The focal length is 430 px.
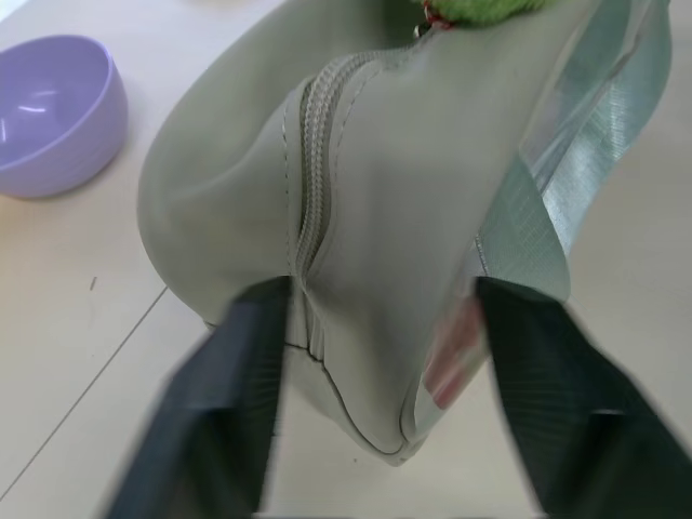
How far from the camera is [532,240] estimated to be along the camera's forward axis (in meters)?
0.144

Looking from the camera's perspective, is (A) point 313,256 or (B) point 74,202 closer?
(A) point 313,256

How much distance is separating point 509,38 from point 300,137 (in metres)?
0.053

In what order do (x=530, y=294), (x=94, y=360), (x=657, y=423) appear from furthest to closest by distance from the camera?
(x=94, y=360)
(x=530, y=294)
(x=657, y=423)

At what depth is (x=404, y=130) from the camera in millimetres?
90

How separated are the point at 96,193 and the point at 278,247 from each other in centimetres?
27.0

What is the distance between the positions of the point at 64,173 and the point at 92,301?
97mm

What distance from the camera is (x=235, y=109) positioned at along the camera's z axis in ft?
0.373

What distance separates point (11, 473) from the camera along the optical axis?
9.04 inches

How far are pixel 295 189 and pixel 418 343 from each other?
1.79 inches

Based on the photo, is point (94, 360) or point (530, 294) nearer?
point (530, 294)

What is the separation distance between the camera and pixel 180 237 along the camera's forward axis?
11.4cm

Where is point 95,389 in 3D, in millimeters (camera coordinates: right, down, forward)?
(-144, 74, 240)

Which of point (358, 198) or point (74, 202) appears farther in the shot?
point (74, 202)

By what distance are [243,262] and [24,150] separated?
31.6 cm

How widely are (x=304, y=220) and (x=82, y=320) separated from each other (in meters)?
0.231

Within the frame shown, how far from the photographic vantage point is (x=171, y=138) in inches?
4.58

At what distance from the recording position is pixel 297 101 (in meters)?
0.092

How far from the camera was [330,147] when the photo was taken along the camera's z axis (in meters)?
0.093

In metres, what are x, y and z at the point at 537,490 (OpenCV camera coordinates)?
(0.033, 0.040, 0.074)

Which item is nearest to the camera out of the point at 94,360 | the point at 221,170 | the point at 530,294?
the point at 530,294

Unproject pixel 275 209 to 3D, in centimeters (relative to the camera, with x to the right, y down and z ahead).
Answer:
(-1.7, -1.2, 10.0)

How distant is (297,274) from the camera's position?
108 millimetres
